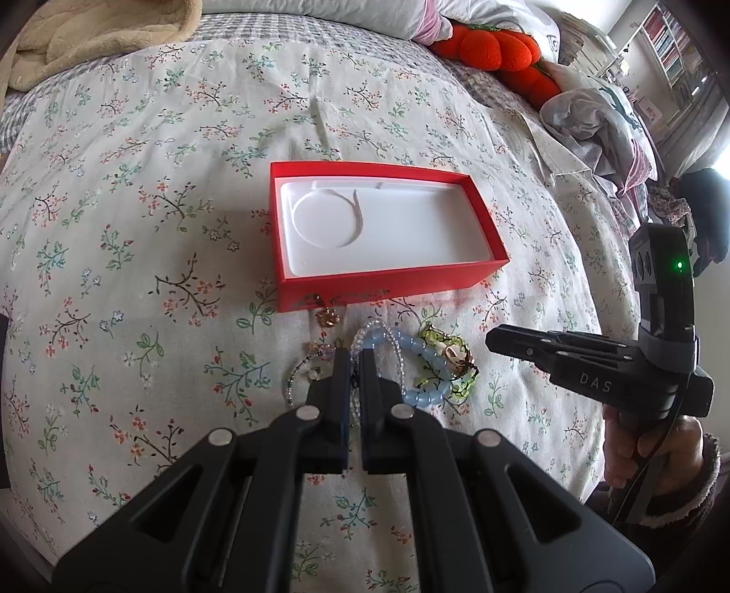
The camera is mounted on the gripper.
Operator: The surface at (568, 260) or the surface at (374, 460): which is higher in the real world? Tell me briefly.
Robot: Of the surface at (568, 260) and the surface at (374, 460), the surface at (374, 460) is higher.
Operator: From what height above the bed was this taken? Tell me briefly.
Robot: The lens's height over the bed is 194 mm.
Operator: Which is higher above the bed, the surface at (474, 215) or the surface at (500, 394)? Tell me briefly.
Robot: The one that's higher is the surface at (474, 215).
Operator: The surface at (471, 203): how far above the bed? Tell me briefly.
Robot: Relative to the bed, the height of the surface at (471, 203) is 42 mm.
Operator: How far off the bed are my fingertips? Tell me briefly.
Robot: The tool tip's height over the bed is 66 mm.
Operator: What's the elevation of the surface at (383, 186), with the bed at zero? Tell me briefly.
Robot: The surface at (383, 186) is 36 mm above the bed.
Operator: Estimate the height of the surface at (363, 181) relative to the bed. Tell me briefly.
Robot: Relative to the bed, the height of the surface at (363, 181) is 40 mm.
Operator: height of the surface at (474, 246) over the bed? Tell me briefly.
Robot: The surface at (474, 246) is 39 mm above the bed.
